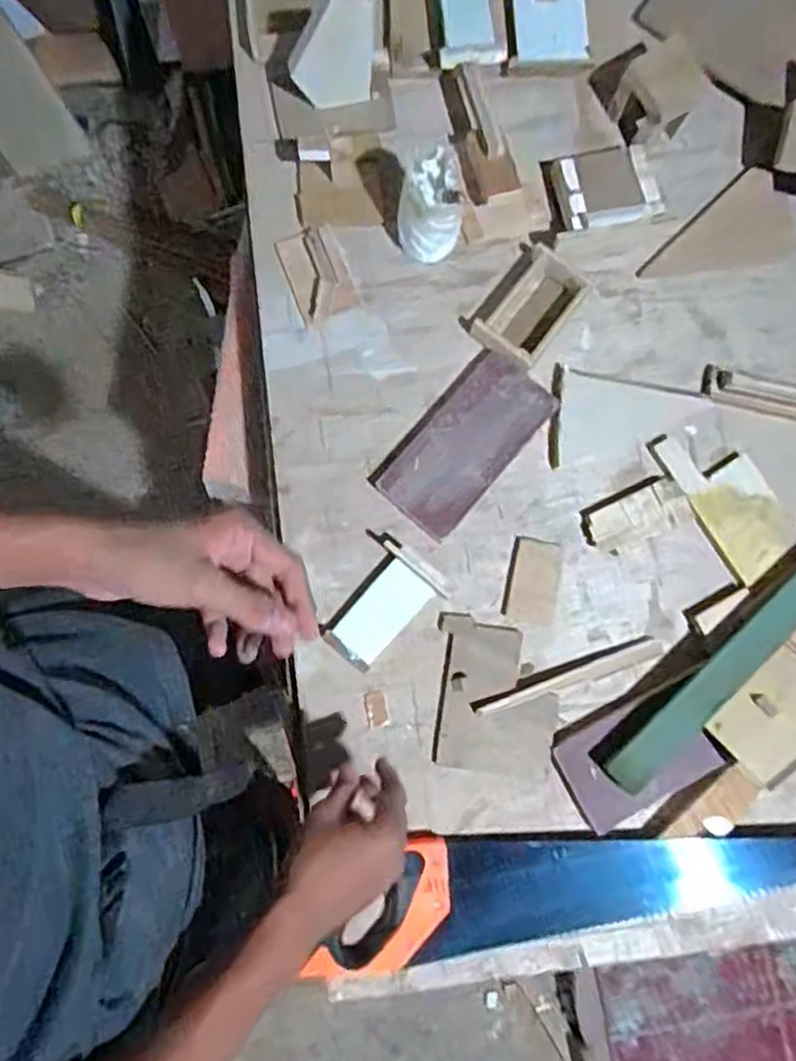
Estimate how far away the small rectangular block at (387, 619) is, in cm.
69.8
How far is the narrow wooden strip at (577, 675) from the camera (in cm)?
69.6
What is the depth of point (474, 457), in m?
0.714
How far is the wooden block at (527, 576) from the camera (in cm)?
71.5
